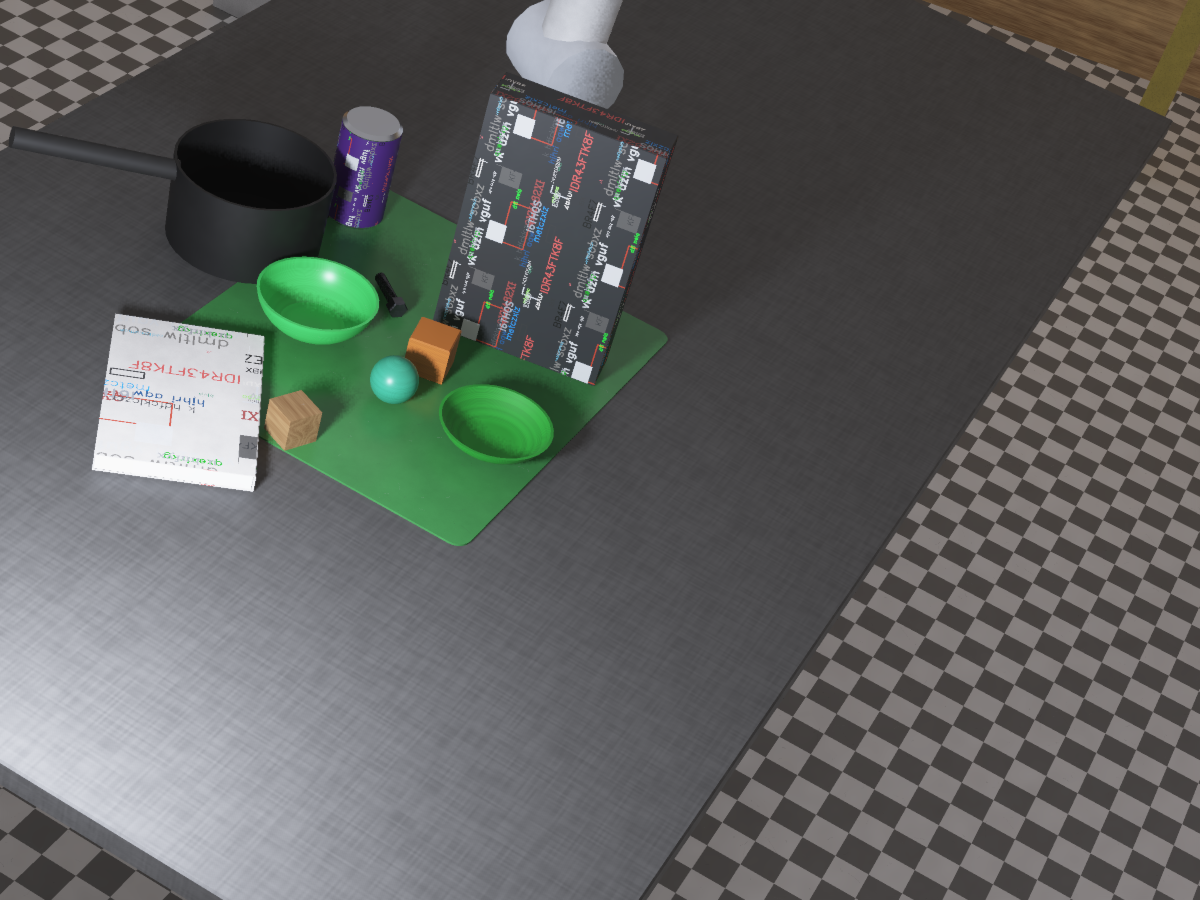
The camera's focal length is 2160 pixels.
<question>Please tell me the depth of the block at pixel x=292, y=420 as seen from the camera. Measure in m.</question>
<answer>It's roughly 2.05 m from the lens.</answer>
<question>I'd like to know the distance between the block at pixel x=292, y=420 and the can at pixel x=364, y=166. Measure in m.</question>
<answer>About 0.40 m apart.</answer>
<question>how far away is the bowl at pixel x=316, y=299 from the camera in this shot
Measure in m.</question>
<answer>Close to 2.25 m.</answer>
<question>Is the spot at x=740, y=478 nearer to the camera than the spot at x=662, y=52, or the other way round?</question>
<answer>The spot at x=740, y=478 is nearer.</answer>
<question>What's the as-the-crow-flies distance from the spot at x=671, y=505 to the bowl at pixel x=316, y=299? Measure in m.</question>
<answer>It's about 0.43 m.</answer>
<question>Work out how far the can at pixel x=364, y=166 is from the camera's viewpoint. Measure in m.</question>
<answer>It's 2.33 m away.</answer>
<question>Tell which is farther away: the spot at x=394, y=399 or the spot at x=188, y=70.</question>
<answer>The spot at x=188, y=70 is further.</answer>
